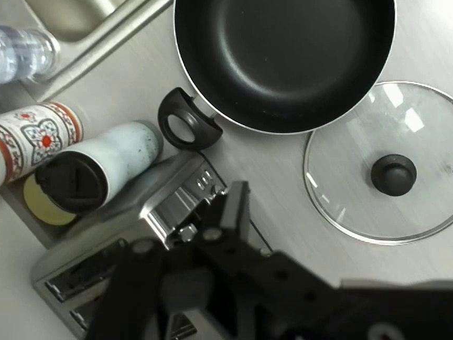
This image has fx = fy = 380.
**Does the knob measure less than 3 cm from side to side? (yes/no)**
No

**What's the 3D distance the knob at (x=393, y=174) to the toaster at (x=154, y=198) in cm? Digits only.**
31.3

